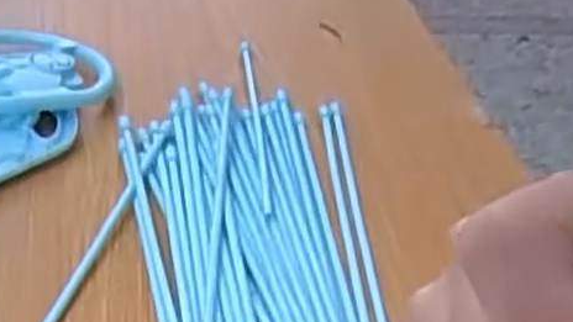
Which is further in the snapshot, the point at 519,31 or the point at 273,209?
the point at 519,31

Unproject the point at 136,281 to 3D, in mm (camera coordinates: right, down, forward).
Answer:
(-65, 52, 406)

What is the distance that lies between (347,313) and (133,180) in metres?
0.126

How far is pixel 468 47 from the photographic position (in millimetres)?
2493

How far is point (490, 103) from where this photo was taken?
2.285 m

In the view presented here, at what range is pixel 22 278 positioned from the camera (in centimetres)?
40.3

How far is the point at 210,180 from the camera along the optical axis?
0.457 m

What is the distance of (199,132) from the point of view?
491mm

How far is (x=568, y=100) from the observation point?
2273 millimetres

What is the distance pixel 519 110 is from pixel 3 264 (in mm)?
1944

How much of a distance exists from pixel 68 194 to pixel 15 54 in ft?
0.364

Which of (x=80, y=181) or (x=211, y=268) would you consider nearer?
(x=211, y=268)

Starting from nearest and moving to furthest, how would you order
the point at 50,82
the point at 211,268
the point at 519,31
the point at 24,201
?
the point at 211,268
the point at 24,201
the point at 50,82
the point at 519,31

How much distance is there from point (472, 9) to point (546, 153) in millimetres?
714

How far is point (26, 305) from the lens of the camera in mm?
389

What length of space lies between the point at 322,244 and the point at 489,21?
2.306 m

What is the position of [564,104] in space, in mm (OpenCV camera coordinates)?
(647, -132, 2252)

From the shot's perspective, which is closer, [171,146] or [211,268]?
[211,268]

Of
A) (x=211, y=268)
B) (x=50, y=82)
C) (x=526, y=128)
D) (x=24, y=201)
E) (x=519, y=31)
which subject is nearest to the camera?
(x=211, y=268)

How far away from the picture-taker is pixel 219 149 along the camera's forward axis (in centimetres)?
48.0

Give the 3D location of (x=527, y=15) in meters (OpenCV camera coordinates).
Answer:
(0.675, -0.407, 2.714)

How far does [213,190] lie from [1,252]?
0.101 meters

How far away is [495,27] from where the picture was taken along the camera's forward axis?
2593mm
